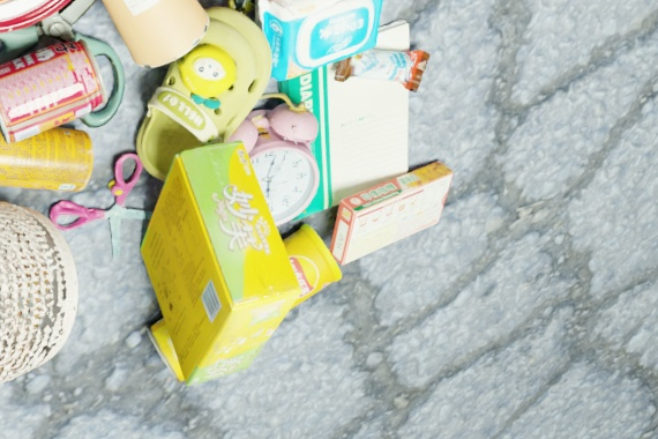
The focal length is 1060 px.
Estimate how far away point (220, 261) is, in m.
0.965
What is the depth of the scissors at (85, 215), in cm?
105.7
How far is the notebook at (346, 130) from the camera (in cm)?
113.0
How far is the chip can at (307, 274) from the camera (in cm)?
115.7
